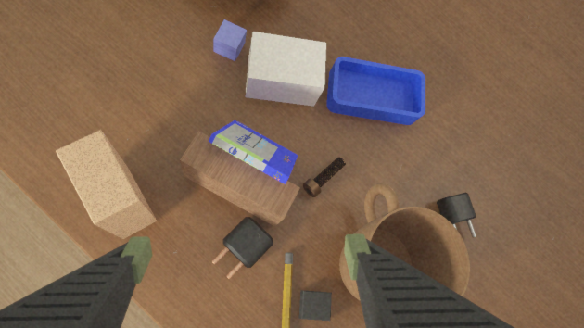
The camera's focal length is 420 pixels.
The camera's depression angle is 71°.
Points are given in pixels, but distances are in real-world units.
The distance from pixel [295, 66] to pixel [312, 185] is 12.1 centimeters.
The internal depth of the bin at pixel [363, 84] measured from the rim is 2.0 centimeters.
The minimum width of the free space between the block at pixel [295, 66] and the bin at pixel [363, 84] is 1.4 centimeters.
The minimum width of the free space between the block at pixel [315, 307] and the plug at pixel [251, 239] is 5.0 centimeters.
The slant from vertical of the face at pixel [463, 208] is 90°.
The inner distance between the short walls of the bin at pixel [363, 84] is 9.5 centimeters.
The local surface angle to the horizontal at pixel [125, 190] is 1°.
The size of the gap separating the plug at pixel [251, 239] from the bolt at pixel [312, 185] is 6.1 centimeters.
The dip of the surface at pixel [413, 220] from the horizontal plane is 88°.
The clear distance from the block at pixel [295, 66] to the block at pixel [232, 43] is 1.0 centimeters.
